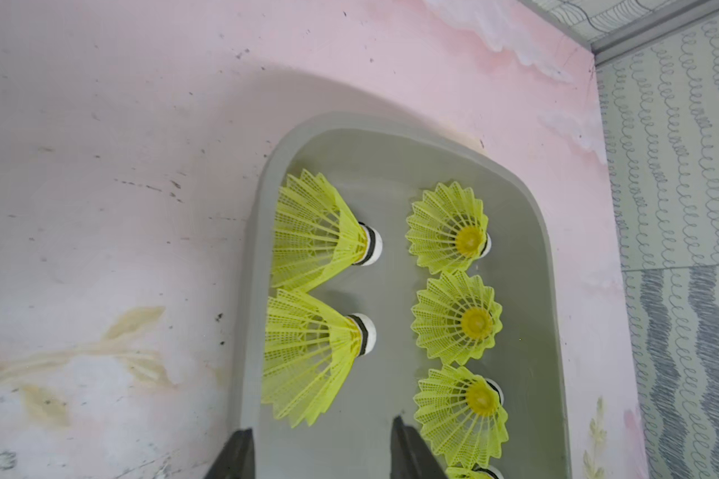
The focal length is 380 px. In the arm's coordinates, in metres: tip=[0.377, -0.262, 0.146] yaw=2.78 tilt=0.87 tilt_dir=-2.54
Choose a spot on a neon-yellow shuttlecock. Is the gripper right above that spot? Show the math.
Neon-yellow shuttlecock: at (315, 339)
Going straight down, the gripper lands at: (189, 386)
Offset right in the picture ≈ 0.050 m
Offset up in the picture ≈ 0.023 m
Picture right, in the arm's axes = (cos(yaw), sin(yaw)) = (cos(2.78), sin(2.78)) = (-0.935, 0.354)
Picture up, in the arm's axes = (-sin(yaw), cos(yaw)) = (-0.354, -0.935)
Move = offset right · picture right + offset up · picture up = 0.050 · (-0.935, 0.354) + 0.023 · (-0.354, -0.935) = (-0.055, -0.004) m
Goal = tip + move = (0.377, -0.262) + (-0.055, -0.004) = (0.322, -0.266) m
Length of the move = √((-0.055)² + (-0.004)²) = 0.055 m
Lined up (within 0.02 m)? 0.055 ≥ 0.02, so no
